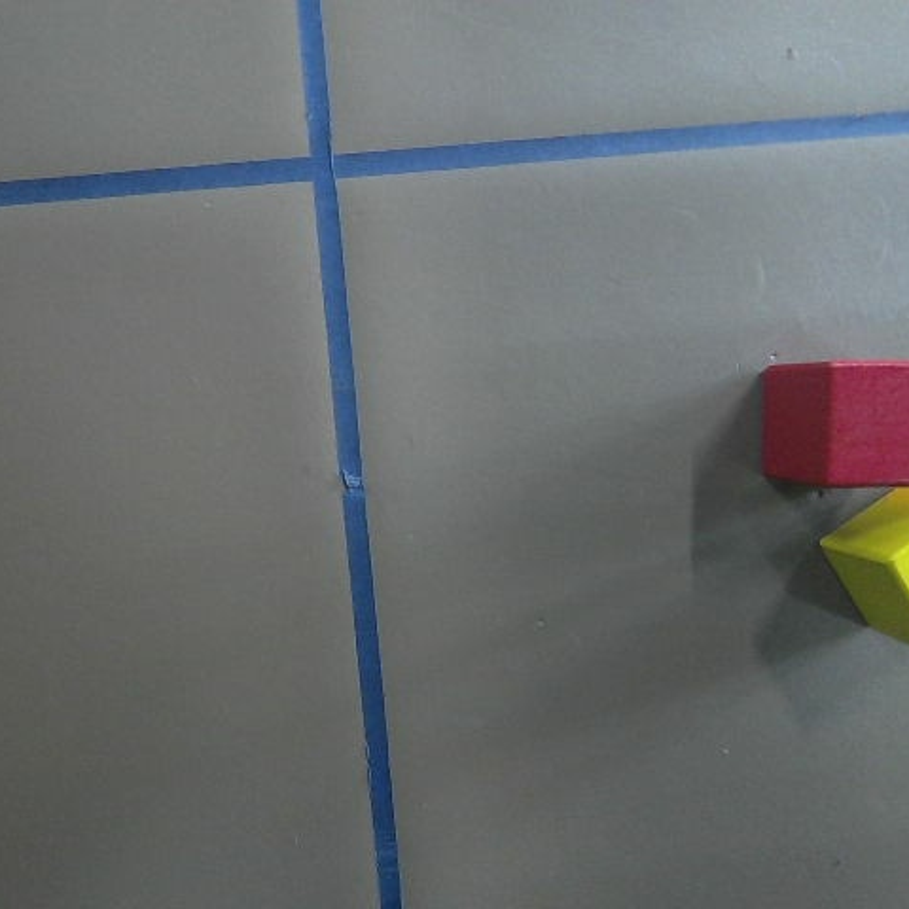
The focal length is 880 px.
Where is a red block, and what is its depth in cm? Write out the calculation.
Pixel: (847, 421)
Endpoints: (855, 362), (855, 485)
Apparent size = 485 − 362 = 123 px
Physical size ≈ 4.4 cm
Depth = focal length × physical size / apparent size = 880 × 4.4 / 123 = 31.5 cm
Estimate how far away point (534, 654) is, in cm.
34.7
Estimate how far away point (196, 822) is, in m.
0.34
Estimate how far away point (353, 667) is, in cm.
34.3
